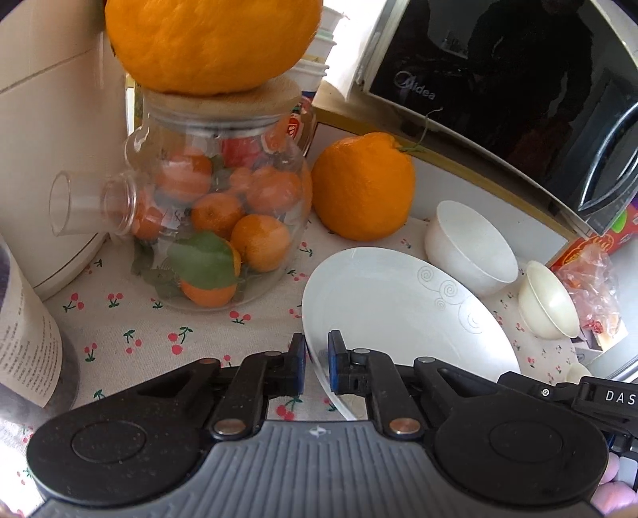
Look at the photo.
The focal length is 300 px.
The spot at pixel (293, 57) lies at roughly 9.9 centimetres from the camera.
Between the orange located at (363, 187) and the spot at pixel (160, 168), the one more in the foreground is the spot at pixel (160, 168).
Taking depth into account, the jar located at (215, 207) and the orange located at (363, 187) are 11.8 centimetres apart.
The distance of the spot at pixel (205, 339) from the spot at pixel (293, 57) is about 15.3 centimetres.
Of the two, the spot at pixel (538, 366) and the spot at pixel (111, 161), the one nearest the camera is the spot at pixel (111, 161).
